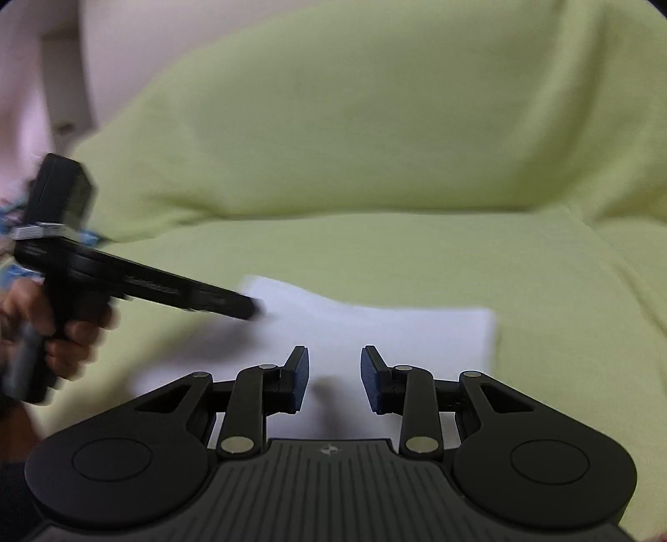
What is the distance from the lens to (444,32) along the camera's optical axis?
0.32m

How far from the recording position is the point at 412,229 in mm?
393

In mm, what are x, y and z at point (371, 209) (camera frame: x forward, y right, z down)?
(496, 59, -127)

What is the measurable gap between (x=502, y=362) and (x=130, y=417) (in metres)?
0.21

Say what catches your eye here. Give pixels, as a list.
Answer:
- flat rectangle [375, 329]

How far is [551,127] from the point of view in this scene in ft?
1.16

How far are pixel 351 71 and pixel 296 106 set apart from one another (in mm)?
116

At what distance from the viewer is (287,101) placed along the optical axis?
1.537ft

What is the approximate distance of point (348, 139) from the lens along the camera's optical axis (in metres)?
0.48

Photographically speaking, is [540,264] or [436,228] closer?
[540,264]

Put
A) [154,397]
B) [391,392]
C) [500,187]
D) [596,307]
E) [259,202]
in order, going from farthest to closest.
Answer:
[259,202], [500,187], [596,307], [391,392], [154,397]

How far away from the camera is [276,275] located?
1.129 ft

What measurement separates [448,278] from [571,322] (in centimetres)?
12.6

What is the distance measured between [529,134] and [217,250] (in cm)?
51.8

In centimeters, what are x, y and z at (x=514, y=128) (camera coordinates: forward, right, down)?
(37.8, 27.8, -24.6)

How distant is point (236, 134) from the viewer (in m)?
0.54

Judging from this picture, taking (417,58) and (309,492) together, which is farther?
(417,58)

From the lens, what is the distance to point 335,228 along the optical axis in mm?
437
